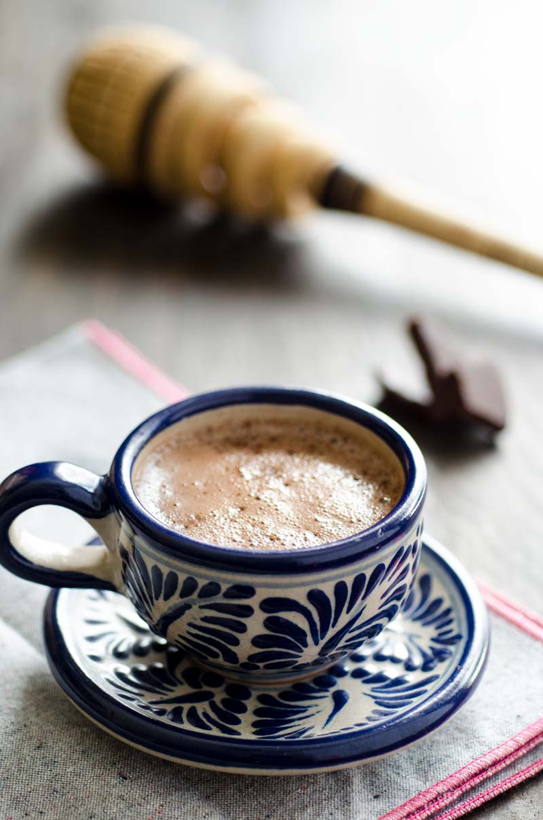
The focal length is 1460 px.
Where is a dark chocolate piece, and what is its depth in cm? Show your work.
Location: (451, 386)
Opposite edges: (410, 334), (502, 429)
Size in pixels = √((502 - 410)² + (429 - 334)²) = 132 px
Real size ≈ 5.5 cm
Distance from the camera = focal length · real size / size in pixels = 1460 · 5.5 / 132 = 60.8 cm
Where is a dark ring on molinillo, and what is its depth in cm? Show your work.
Location: (152, 117)
Opposite edges: (136, 172), (177, 66)
Size in pixels = √((177 - 136)² + (172 - 66)²) = 114 px
Real size ≈ 6.1 cm
Distance from the camera = focal length · real size / size in pixels = 1460 · 6.1 / 114 = 78.1 cm
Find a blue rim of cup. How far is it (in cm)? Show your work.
Location: (263, 556)
Opposite edges: (110, 485), (425, 485)
Size in pixels = 425 - 110 = 315 px
Real size ≈ 9.1 cm
Distance from the camera = focal length · real size / size in pixels = 1460 · 9.1 / 315 = 42.2 cm
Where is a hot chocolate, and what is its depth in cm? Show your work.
Location: (267, 478)
Opposite edges: (132, 476), (402, 478)
Size in pixels = √((402 - 132)² + (478 - 476)²) = 270 px
Real size ≈ 8.4 cm
Distance from the camera = focal length · real size / size in pixels = 1460 · 8.4 / 270 = 45.4 cm
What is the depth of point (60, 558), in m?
0.450
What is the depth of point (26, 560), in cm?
44.6
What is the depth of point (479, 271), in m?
0.754
